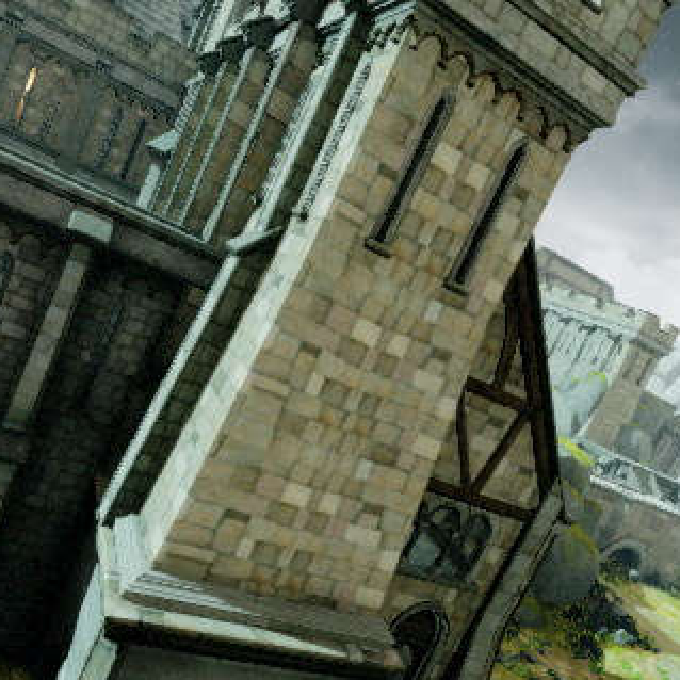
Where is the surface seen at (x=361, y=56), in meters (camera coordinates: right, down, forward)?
(0.35, -4.55, 11.49)

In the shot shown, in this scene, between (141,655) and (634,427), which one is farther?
(634,427)

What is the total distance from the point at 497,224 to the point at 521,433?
19.6ft

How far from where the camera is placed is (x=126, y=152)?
27621mm

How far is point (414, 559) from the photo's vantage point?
56.4 feet

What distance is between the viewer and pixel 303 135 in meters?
11.5

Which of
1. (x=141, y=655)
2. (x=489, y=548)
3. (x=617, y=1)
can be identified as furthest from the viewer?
(x=489, y=548)

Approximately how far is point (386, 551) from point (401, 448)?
1921mm

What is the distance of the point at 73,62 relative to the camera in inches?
1032

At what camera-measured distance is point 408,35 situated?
1013 cm

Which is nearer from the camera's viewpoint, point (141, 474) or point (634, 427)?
point (141, 474)

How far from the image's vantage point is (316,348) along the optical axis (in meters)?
10.7

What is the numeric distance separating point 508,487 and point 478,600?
10.1ft

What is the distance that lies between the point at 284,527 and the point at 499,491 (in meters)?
6.65

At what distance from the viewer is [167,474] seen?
1151 centimetres

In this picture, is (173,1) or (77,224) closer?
(77,224)

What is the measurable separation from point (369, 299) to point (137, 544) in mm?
5485

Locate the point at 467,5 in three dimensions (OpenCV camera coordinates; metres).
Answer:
(1.81, -4.68, 10.08)

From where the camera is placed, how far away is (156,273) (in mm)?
13844

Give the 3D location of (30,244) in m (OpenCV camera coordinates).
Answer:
(-5.81, -1.75, 12.96)

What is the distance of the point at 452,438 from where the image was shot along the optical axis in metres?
14.9

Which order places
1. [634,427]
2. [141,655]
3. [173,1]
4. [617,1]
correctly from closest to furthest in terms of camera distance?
[141,655] → [617,1] → [173,1] → [634,427]

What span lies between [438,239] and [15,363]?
851 cm
